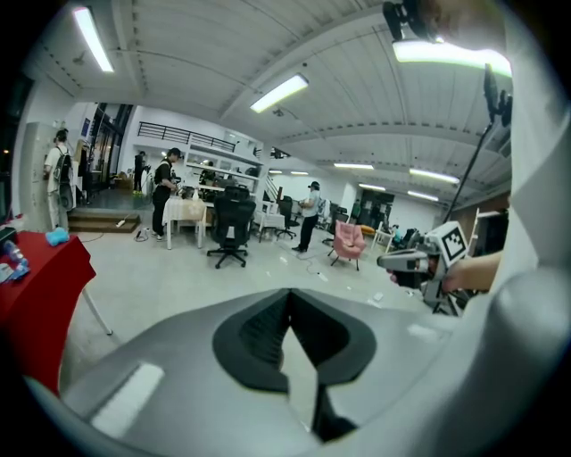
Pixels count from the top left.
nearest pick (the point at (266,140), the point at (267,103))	The point at (267,103)
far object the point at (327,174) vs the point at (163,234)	The point at (327,174)
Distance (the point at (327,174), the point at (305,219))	3.60 metres
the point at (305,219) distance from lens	3.02 metres
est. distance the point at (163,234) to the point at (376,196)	7.12 metres
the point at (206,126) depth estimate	6.35 metres
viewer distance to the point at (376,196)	5.20 metres
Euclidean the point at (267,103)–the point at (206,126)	7.64 metres
